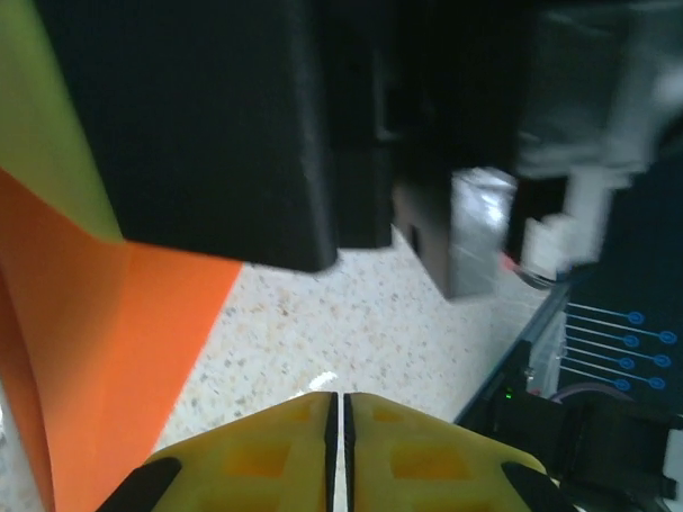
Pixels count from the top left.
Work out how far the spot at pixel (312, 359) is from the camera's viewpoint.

about 7.5 in

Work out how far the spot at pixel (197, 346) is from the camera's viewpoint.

about 5.6 in

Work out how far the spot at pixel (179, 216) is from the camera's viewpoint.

about 2.6 in

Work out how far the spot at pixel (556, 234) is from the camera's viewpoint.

about 2.6 in

